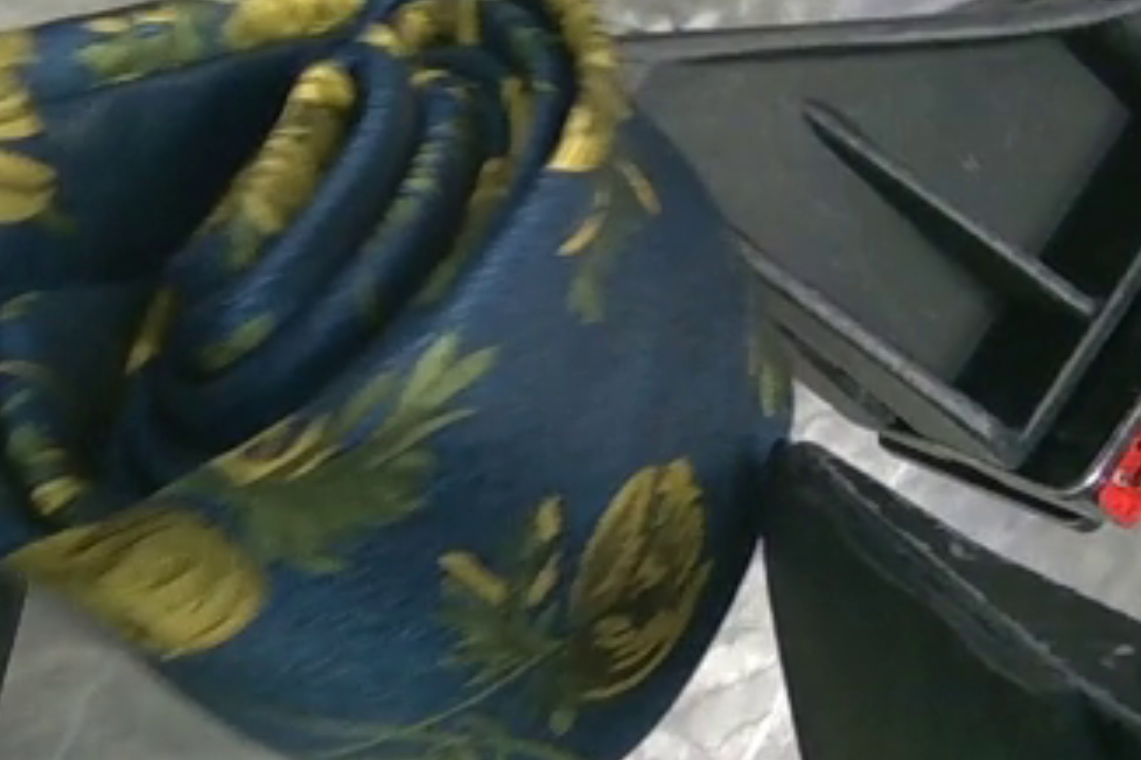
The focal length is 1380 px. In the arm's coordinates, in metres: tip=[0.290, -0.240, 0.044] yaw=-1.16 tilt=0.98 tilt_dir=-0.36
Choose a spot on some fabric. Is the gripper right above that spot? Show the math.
Fabric: at (334, 344)
Spot straight below the gripper: (396, 462)
Offset right in the image ≈ -0.023 m
Offset up in the image ≈ 0.021 m
Image right, in the arm's axes = (cos(yaw), sin(yaw)) = (cos(-1.16), sin(-1.16)) = (0.399, -0.917)
Image up, in the arm's axes = (-sin(yaw), cos(yaw)) = (0.917, 0.399)
Move = offset right * image right + offset up * image up = -0.023 * (0.399, -0.917) + 0.021 * (0.917, 0.399) = (0.010, 0.029) m
New position = tip + move = (0.290, -0.240) + (0.010, 0.029) = (0.300, -0.211) m
Distance to move = sqrt(0.010^2 + 0.029^2) = 0.031 m
Lined up (within 0.02 m)? 0.031 >= 0.02, so no
